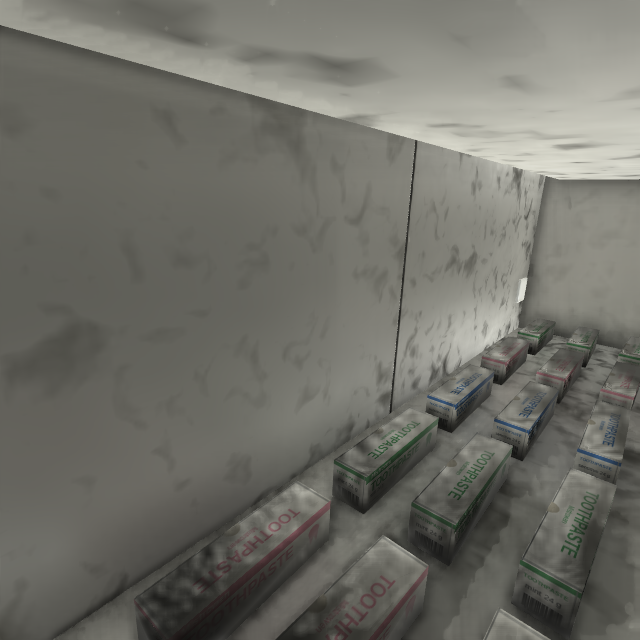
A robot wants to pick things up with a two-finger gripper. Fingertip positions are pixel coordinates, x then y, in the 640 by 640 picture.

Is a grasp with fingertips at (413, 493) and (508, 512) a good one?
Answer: Yes

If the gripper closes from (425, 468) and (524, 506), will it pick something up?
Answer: Yes

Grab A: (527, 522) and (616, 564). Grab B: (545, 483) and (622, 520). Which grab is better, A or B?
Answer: A

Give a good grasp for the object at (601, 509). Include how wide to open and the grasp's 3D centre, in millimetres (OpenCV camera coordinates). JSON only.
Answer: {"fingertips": [[523, 525], [617, 573]], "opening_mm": 51, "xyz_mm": [152, 140, 252]}

